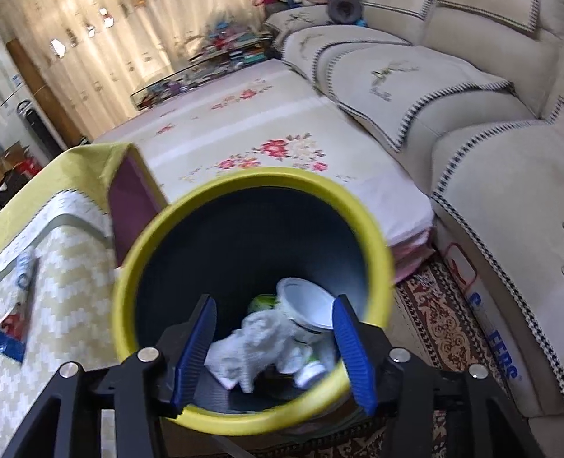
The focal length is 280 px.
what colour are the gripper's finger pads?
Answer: they're blue.
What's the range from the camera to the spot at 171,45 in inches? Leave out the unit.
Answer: 82.3
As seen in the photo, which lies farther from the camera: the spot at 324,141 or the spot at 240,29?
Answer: spot at 240,29
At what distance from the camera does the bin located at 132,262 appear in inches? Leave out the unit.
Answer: 9.2
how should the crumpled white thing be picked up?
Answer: pinch it gently from above
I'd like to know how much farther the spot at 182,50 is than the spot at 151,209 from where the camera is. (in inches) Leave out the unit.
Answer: 63.7
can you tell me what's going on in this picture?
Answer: a gripper is held over a round, yellow-rimmed bin with some rubbish in it, in a living room with a pale sofa and a table with a floral cover.
